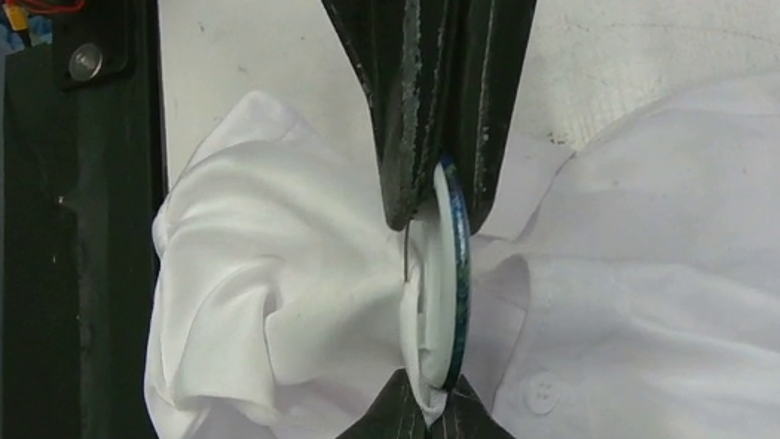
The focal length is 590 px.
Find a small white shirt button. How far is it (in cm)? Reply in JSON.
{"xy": [541, 392], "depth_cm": 30.6}
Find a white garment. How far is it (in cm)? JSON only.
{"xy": [693, 295], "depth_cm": 29.8}
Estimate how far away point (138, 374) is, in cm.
38.8
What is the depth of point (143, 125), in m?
0.420
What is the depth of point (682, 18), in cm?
32.5
